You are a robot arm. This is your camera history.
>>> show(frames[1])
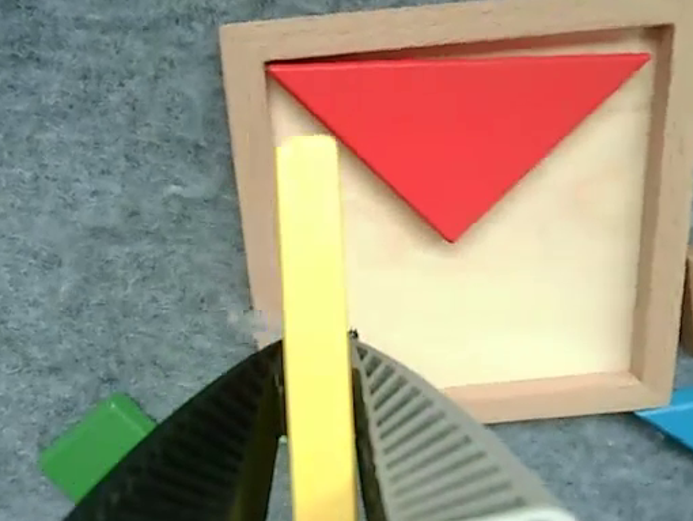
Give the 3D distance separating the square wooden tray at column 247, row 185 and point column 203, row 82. around 0.030 m
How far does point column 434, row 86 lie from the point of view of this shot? around 0.158 m
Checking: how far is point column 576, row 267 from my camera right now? around 0.181 m
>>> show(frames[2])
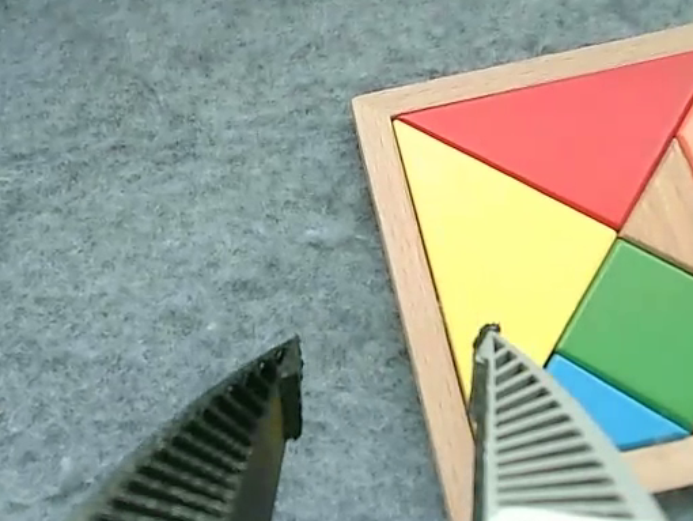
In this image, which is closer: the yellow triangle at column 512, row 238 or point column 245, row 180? the yellow triangle at column 512, row 238
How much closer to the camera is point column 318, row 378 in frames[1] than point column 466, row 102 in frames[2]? 0.083 m
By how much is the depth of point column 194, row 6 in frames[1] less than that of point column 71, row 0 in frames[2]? 0.066 m
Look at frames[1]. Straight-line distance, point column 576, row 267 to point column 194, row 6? around 0.128 m
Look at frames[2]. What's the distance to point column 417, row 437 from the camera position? around 0.158 m
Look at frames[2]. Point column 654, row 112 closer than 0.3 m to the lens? yes
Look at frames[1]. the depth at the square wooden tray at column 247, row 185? around 0.166 m
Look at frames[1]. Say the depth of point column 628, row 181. around 0.173 m
